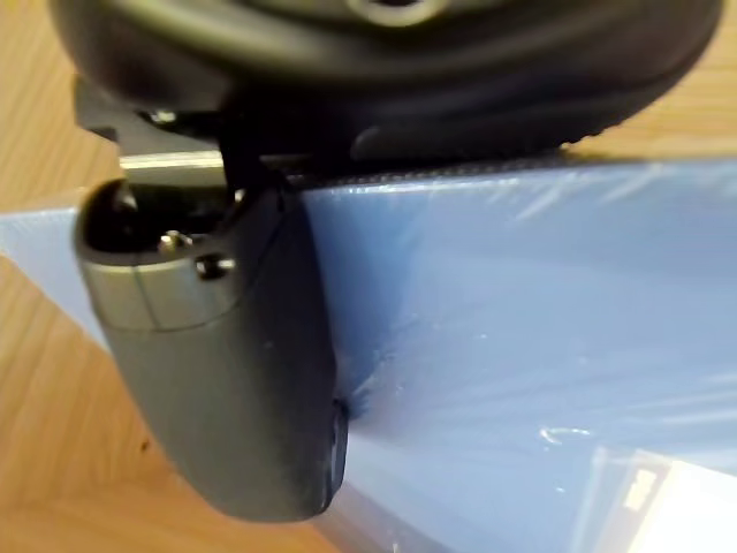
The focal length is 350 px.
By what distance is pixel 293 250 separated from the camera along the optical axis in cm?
6.4

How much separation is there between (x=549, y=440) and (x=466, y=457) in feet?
0.09

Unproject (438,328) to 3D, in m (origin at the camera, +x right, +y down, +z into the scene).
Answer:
(0.014, 0.011, 0.080)

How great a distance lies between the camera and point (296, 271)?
65 millimetres

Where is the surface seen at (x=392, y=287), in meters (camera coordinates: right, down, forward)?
(0.003, 0.001, 0.075)

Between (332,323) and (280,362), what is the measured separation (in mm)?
23

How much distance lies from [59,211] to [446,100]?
14.2 centimetres

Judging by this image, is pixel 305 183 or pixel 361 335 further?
pixel 361 335

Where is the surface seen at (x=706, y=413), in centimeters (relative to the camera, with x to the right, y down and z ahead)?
(7.0, 2.8, 7.3)

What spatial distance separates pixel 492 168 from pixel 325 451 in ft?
0.23

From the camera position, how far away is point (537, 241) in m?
0.06

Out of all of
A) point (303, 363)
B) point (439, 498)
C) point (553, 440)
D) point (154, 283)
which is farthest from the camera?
point (439, 498)

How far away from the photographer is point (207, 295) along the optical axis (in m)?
0.05

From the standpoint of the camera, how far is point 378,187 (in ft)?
0.20

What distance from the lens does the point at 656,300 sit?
0.06 m

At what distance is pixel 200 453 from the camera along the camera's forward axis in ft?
0.22

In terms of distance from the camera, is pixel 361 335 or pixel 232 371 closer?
pixel 232 371

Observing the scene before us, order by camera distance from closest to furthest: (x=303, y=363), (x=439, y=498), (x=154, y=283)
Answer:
(x=154, y=283), (x=303, y=363), (x=439, y=498)

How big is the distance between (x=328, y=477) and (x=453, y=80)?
8.8 cm

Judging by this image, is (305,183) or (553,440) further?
(553,440)

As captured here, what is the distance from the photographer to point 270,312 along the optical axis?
0.193ft

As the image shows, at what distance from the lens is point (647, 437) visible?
8.5cm

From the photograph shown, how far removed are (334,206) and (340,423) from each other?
6.2cm
